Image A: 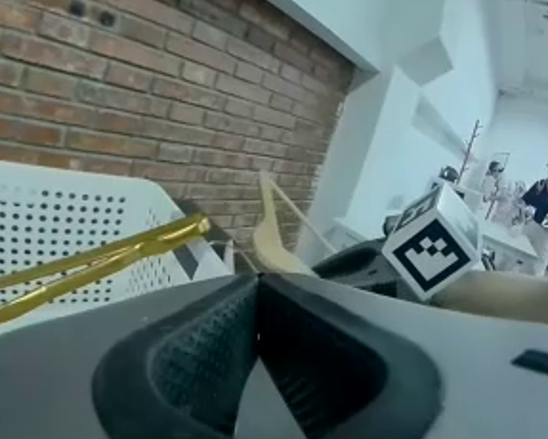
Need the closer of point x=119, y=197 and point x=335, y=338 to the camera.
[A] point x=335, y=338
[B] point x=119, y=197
A
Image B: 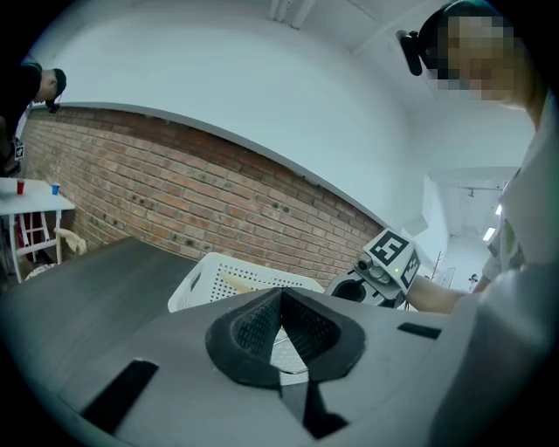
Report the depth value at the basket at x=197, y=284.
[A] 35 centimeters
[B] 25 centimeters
B
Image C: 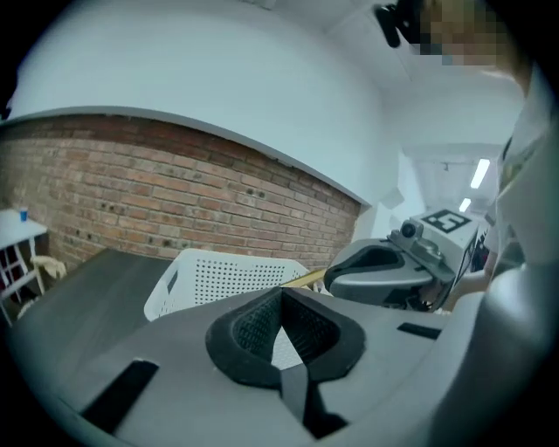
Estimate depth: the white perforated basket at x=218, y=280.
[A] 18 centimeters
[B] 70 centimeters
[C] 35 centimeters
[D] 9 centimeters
C
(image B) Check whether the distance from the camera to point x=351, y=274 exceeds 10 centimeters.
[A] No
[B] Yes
B
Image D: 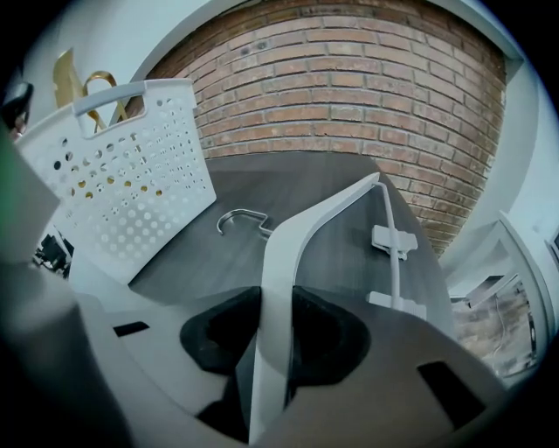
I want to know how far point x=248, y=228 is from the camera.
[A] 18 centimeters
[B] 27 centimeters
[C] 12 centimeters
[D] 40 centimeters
A
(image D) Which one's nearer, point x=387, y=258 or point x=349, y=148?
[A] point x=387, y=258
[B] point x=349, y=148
A
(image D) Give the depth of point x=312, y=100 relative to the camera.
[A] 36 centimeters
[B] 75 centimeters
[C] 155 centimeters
A
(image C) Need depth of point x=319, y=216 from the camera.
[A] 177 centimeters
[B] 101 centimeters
B
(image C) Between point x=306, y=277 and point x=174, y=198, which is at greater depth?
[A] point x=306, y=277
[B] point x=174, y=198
B
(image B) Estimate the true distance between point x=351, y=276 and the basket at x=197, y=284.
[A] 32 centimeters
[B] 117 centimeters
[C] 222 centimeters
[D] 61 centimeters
A
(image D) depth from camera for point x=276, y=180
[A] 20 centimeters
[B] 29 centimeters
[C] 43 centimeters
B
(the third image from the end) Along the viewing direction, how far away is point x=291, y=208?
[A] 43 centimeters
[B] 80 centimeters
B
